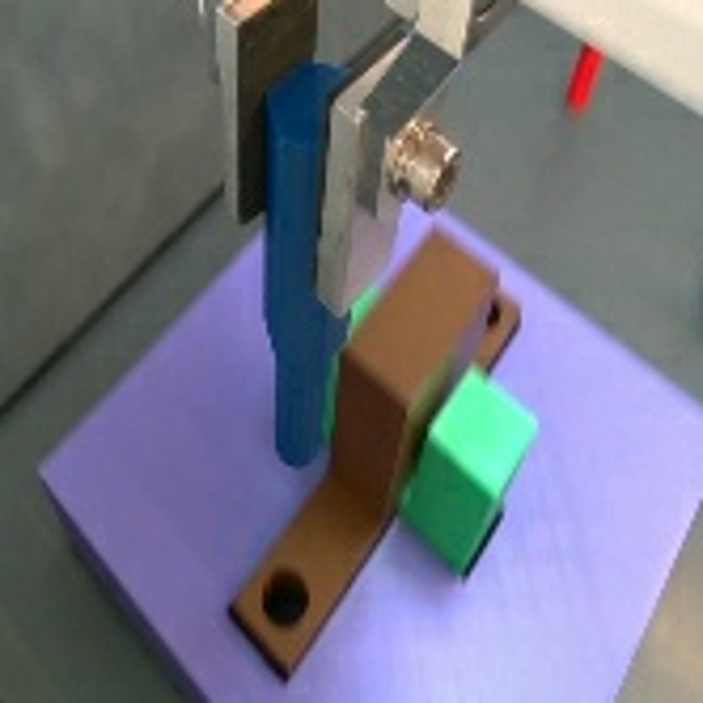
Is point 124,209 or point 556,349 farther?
point 124,209

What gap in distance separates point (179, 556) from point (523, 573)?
14.6cm

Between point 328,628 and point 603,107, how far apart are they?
1.291ft

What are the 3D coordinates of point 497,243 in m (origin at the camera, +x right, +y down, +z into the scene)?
(0.095, -0.053, 0.454)

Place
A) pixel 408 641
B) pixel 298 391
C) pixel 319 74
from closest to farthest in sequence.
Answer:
pixel 319 74 < pixel 298 391 < pixel 408 641

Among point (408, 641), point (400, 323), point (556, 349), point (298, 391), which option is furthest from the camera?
point (556, 349)

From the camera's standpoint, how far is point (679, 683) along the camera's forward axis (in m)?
0.332

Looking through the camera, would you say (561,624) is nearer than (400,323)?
No

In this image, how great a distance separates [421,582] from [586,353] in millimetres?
130

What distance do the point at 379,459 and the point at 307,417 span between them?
2.32 inches

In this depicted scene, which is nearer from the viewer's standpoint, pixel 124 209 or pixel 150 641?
pixel 150 641

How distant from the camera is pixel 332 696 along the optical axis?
25.8cm

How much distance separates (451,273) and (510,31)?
1.203 ft

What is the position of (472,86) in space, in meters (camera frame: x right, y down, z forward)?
(0.091, -0.153, 0.528)

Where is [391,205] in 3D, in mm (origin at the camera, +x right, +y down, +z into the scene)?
(8, -23, 140)

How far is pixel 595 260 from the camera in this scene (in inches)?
17.87

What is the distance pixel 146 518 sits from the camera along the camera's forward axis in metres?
0.282

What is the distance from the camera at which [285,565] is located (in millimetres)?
271

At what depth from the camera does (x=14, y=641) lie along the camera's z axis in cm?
30.3

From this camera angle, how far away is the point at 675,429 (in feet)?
1.090

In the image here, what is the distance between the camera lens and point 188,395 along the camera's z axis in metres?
0.313

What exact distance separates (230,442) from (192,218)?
0.176 meters

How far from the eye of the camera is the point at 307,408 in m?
0.202
